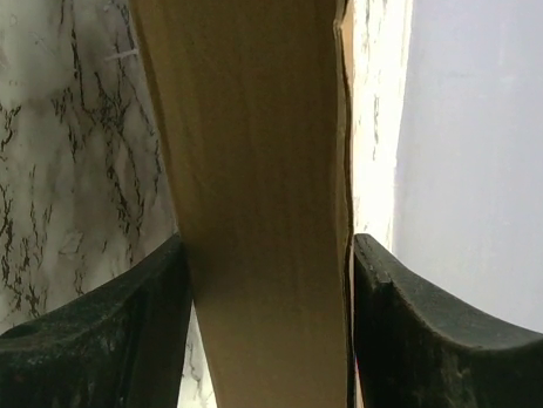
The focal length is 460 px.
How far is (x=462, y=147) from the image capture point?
1.748 feet

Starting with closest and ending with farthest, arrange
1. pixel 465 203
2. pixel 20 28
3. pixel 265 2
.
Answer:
pixel 265 2, pixel 20 28, pixel 465 203

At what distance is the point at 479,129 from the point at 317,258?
18.59 inches

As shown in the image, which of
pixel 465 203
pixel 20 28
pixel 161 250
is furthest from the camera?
pixel 465 203

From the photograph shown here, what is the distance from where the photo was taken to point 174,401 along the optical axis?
0.106m

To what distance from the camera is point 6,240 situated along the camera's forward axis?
0.155 m

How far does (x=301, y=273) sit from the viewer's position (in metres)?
0.125

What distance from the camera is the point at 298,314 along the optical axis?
13.1 cm

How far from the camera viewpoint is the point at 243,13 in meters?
0.098

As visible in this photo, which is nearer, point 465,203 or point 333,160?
point 333,160

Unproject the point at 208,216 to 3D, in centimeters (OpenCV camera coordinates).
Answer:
(-1.6, 0.3, 12.2)

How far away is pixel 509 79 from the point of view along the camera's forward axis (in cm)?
50.1

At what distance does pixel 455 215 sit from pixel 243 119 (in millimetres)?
491

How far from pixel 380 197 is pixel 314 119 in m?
0.419

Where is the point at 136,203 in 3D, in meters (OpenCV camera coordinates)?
(-0.058, 0.000, 0.202)

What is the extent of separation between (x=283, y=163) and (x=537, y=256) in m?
0.492

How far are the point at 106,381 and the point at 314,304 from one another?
0.071 m

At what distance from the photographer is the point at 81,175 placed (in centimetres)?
17.7

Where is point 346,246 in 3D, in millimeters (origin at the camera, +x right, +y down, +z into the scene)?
(20, 11, 121)

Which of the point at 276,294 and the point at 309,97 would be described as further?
the point at 276,294

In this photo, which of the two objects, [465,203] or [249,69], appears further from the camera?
[465,203]

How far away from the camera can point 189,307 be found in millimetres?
120

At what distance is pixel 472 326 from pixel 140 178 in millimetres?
160
